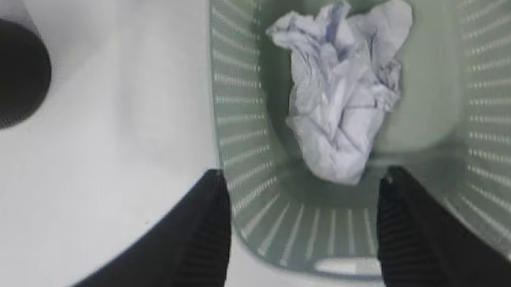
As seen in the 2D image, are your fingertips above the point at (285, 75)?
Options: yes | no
no

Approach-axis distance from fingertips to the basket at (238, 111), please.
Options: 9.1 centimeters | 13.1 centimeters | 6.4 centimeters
13.1 centimeters

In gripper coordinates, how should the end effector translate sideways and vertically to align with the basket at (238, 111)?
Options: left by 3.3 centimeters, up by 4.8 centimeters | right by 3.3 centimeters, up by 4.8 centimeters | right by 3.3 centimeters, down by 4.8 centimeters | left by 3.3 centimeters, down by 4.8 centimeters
left by 3.3 centimeters, down by 4.8 centimeters

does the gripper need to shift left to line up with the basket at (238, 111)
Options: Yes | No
Yes

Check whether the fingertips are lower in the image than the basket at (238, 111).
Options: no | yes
yes

